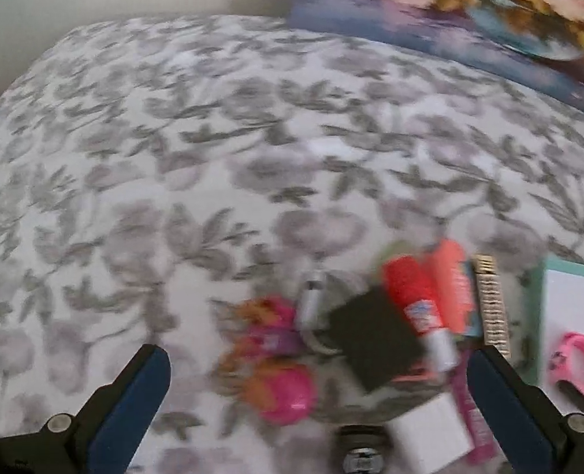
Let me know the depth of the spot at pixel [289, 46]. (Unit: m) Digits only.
0.410
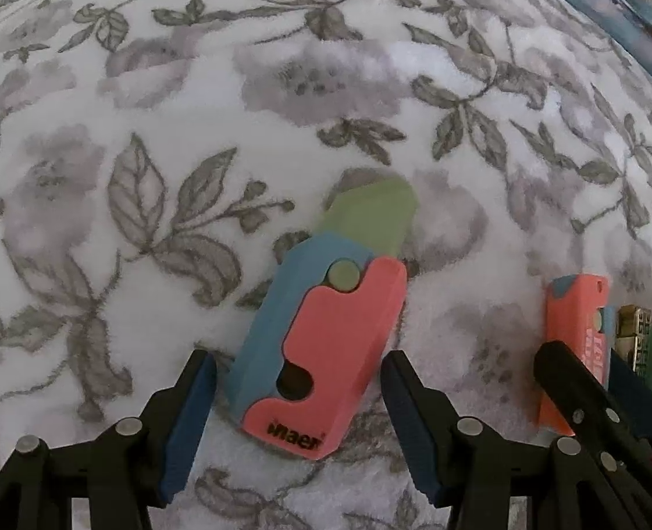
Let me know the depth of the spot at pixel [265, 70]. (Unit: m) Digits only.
0.144
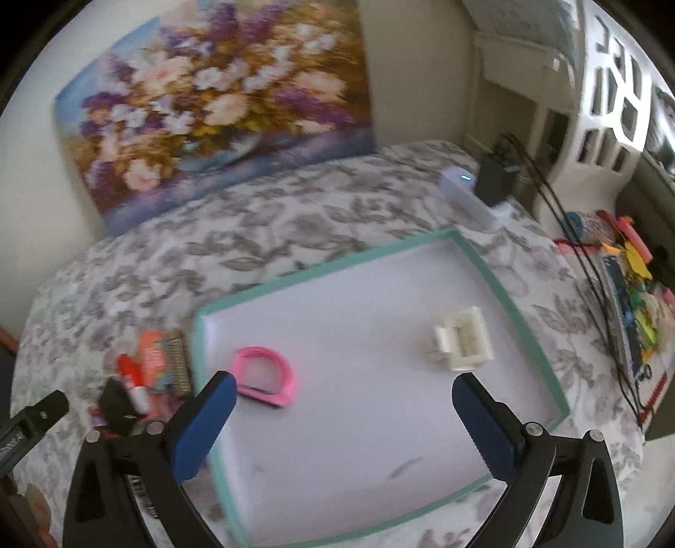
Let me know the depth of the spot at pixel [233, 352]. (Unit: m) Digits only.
0.237
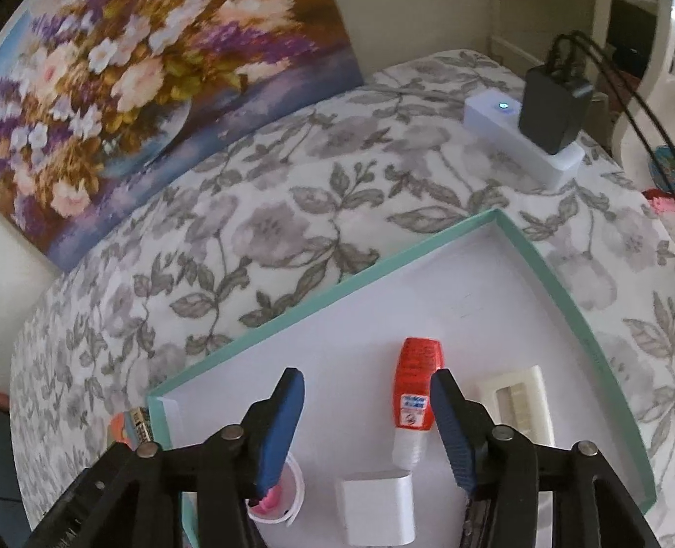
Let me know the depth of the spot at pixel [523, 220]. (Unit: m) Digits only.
0.195
